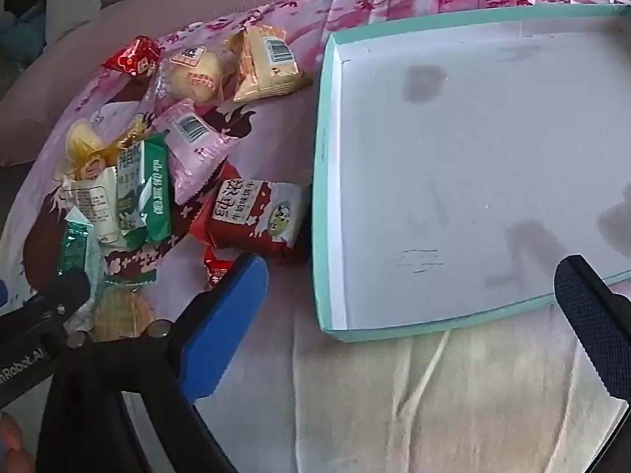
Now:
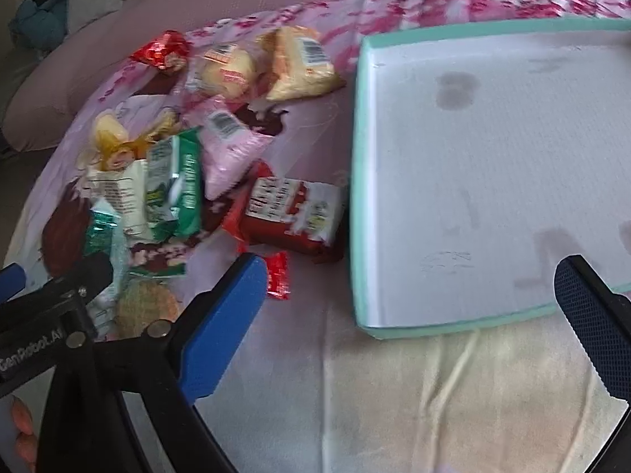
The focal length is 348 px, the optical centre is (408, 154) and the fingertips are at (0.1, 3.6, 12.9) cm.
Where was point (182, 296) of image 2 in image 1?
[155, 303]
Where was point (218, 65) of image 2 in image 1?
[186, 68]
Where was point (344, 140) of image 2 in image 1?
[309, 139]
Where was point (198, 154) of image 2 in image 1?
[166, 158]
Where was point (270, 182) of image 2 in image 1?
[235, 184]
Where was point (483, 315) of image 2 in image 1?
[453, 315]
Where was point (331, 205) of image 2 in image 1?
[294, 205]
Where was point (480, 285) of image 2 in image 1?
[450, 284]
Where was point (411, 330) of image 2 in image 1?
[379, 332]
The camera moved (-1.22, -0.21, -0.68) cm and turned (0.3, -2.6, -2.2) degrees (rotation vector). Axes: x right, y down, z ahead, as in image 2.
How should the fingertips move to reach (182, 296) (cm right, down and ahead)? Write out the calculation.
Match in image 1: (155, 303)
Lens distortion: too large to triangulate
Estimated depth ≈ 18.3 cm
Right of the camera ≈ -15.2 cm
Down from the camera ≈ 9.6 cm
From the fingertips = (right, down, depth) - fingertips = (-15.2, 9.6, 18.3) - (0.1, 3.6, 12.9) = (-15.3, 6.0, 5.4) cm
If I closed now, would that point be between the fingertips? no
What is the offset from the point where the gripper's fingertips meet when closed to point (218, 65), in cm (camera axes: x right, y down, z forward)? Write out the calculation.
Match in image 1: (186, 68)
Lens distortion: too large to triangulate
Estimated depth ≈ 27.9 cm
Right of the camera ≈ -17.5 cm
Down from the camera ≈ -8.3 cm
From the fingertips = (right, down, depth) - fingertips = (-17.5, -8.3, 27.9) - (0.1, 3.6, 12.9) = (-17.6, -11.9, 15.0) cm
If I closed now, would that point be between the fingertips? no
